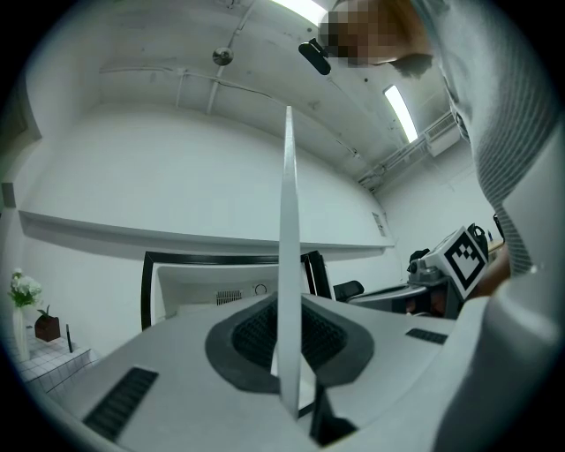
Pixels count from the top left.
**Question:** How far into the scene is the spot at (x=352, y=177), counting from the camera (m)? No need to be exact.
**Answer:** 2.71 m

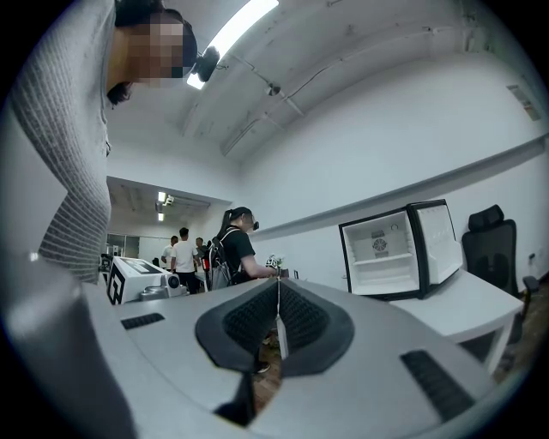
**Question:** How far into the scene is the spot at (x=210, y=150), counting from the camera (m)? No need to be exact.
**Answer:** 2.44 m

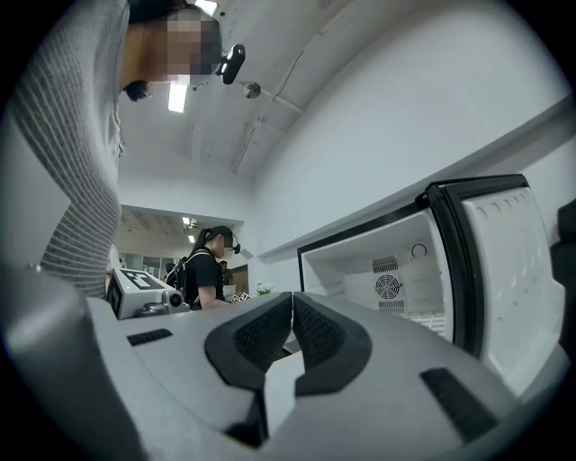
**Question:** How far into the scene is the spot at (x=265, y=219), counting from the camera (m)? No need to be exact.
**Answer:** 2.13 m

